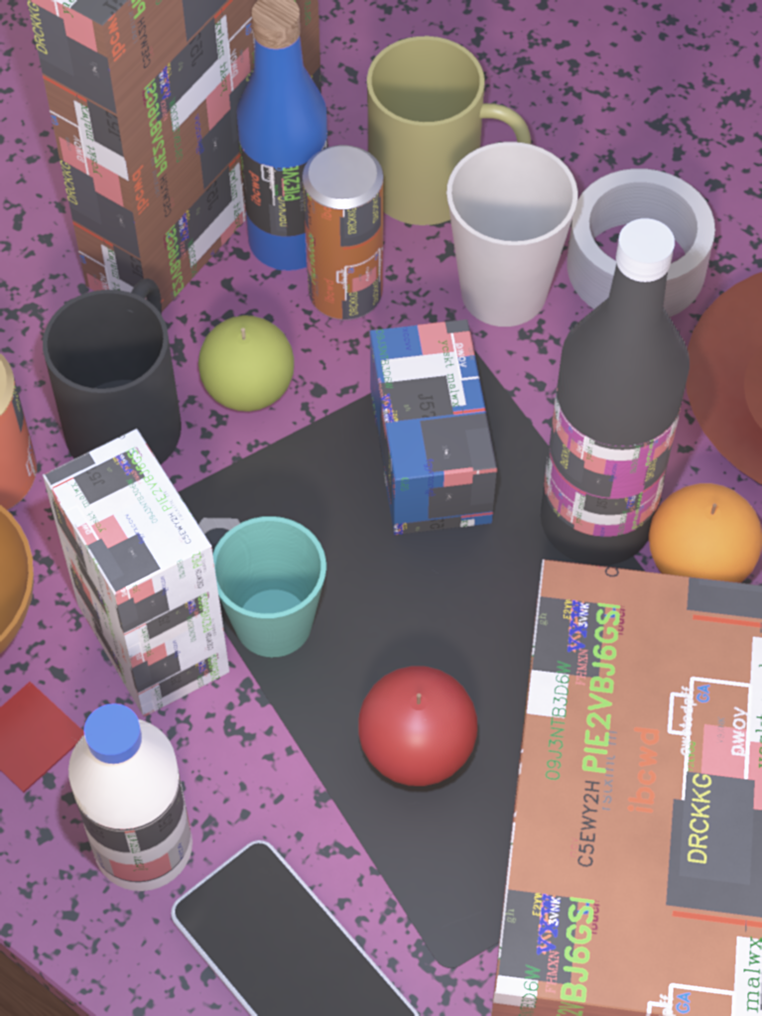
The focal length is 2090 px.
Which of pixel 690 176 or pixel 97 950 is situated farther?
pixel 690 176

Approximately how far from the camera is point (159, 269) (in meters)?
1.443

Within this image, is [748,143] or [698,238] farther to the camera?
[748,143]

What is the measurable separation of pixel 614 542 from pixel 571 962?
290mm

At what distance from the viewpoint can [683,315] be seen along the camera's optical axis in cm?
148.2

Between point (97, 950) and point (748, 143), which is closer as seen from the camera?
point (97, 950)

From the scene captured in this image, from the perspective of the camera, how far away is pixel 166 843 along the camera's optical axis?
1222 mm

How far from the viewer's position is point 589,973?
118.7 cm

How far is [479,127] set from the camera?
1.472 m

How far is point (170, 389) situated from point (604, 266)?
0.314 metres

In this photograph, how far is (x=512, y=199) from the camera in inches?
57.34

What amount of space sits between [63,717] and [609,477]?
1.230 feet

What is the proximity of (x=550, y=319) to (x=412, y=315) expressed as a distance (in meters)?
0.098

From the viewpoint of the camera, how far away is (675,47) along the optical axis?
1608 millimetres

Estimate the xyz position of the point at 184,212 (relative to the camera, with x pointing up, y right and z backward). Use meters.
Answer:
(0.202, -0.135, -1.432)

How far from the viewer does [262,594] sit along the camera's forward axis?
1364mm

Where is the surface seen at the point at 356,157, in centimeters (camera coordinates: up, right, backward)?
(23.2, -1.6, -138.2)
